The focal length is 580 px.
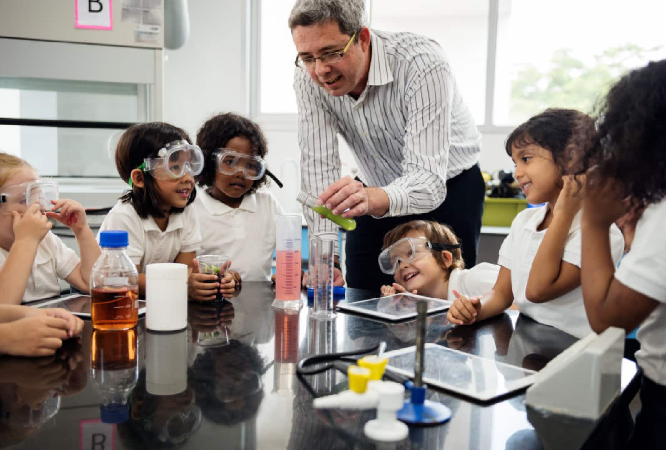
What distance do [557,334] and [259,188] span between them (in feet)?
4.68

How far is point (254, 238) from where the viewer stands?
7.29 feet

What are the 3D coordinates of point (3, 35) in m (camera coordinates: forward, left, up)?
(2.56, 1.45, 0.83)

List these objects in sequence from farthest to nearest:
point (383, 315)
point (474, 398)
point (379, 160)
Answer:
point (379, 160)
point (383, 315)
point (474, 398)

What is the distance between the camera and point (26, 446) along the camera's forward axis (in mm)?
653

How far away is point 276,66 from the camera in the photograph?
4.61m

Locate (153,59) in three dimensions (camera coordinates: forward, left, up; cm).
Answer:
(275, 85, 78)

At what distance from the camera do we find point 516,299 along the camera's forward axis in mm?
1468

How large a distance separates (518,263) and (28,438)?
3.93ft

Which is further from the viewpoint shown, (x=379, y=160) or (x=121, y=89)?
(x=121, y=89)

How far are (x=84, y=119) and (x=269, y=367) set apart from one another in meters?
2.29

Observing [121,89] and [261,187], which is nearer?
[261,187]

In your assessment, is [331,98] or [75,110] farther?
[75,110]

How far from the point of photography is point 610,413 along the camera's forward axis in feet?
2.70

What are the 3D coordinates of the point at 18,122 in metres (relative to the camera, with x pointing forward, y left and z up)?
(2.68, 1.44, 0.47)

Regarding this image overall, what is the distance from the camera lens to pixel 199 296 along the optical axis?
149 cm

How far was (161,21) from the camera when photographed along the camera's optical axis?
8.97 ft

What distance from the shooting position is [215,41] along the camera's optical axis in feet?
14.4

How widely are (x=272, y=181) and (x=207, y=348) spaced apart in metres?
3.35

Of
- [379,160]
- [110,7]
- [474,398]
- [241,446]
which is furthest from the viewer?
[110,7]

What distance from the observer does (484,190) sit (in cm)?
217

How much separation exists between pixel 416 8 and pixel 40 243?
349 cm

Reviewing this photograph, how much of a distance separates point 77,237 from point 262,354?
875 mm
